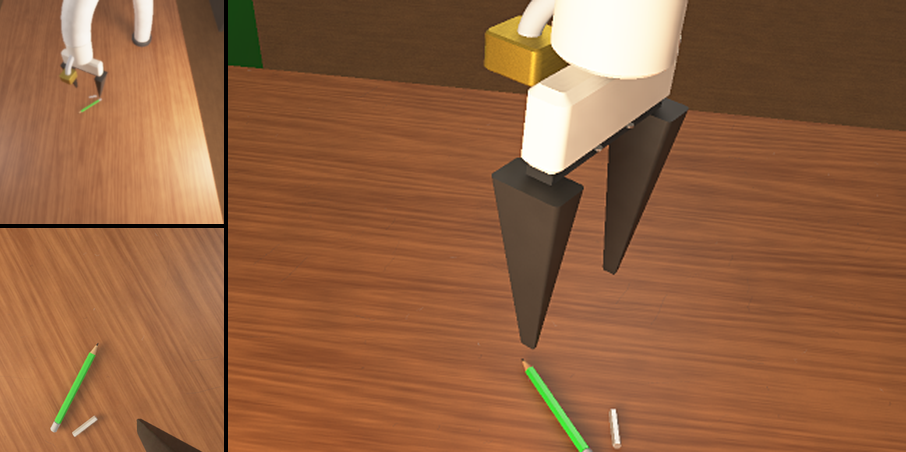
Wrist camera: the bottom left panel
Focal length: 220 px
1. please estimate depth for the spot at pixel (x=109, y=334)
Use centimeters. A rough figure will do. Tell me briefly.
It's 24 cm away.
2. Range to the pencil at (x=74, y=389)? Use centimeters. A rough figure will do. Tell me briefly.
About 23 cm.
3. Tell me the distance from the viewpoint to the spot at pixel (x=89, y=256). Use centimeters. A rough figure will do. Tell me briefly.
Its depth is about 24 cm.
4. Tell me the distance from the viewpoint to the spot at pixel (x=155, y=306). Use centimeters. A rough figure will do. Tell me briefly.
25 cm from the camera.
